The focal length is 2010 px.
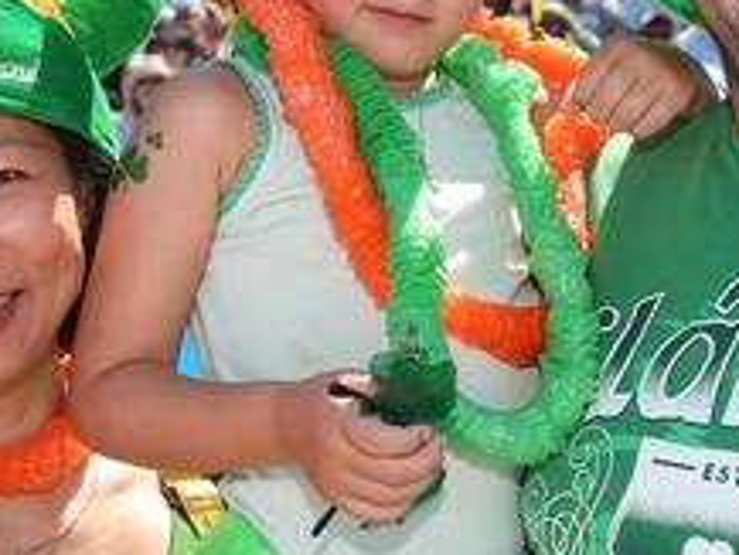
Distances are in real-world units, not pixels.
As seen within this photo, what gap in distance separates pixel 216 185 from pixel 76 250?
16 centimetres

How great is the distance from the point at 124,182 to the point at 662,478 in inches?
25.7

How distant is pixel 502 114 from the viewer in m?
2.30

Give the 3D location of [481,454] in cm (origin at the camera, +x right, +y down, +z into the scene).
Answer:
(11, 18, 205)

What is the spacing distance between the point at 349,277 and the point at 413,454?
0.36 metres

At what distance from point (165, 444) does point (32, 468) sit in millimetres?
225

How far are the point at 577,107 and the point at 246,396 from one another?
21.1 inches

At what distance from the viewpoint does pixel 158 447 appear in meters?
2.05

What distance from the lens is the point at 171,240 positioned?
2.13 m

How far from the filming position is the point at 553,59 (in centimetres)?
251

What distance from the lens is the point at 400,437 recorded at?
6.09ft

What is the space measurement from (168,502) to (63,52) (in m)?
0.55

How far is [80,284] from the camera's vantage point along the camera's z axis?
219 centimetres

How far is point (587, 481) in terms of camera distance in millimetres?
2013

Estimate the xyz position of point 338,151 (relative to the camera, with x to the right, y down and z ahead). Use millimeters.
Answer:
(-33, -136, 2176)

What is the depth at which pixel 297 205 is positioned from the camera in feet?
7.22

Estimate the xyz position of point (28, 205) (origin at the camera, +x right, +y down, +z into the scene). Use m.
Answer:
(-0.35, -0.07, 2.11)

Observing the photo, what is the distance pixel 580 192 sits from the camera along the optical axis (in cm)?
230
